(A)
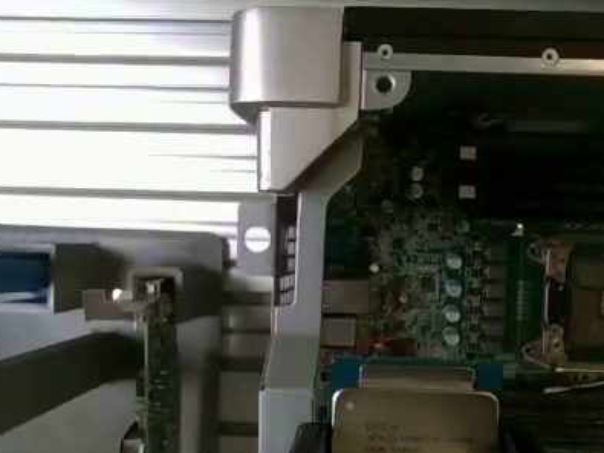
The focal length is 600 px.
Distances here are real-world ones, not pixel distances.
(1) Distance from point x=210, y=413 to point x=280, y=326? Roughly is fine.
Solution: About 19cm.
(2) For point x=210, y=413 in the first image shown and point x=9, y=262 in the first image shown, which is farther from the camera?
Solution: Point x=210, y=413 in the first image shown.
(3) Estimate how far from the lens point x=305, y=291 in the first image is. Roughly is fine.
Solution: About 20cm.
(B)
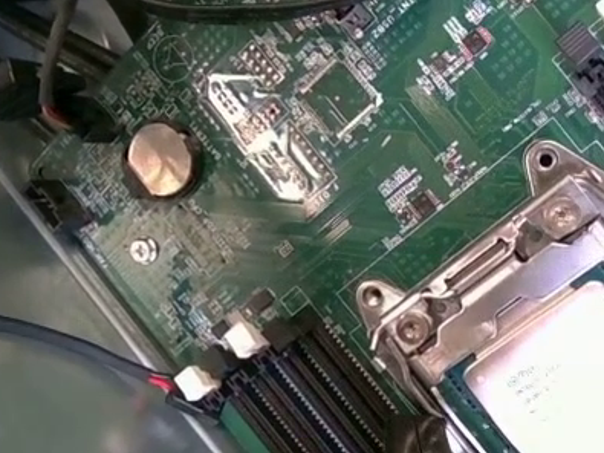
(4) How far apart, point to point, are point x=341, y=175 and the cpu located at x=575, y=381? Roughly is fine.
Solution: About 8cm.
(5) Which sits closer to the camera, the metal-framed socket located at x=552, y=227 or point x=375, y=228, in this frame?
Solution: The metal-framed socket located at x=552, y=227.
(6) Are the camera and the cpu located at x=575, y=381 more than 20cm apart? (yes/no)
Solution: No.
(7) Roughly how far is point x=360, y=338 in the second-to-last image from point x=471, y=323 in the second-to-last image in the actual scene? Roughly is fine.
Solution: About 6cm.
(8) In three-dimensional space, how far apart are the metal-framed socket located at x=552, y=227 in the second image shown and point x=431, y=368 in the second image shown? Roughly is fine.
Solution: About 5cm.
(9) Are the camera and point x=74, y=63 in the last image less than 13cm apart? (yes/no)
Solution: No.
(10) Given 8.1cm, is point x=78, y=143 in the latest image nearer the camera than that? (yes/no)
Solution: No.
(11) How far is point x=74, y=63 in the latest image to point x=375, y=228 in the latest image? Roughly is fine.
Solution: About 10cm.
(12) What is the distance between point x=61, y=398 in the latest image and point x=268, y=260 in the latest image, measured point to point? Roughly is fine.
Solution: About 6cm.
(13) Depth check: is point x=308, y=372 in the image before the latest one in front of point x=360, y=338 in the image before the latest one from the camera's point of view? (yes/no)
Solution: Yes.
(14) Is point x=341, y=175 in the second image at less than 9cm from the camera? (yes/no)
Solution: No.
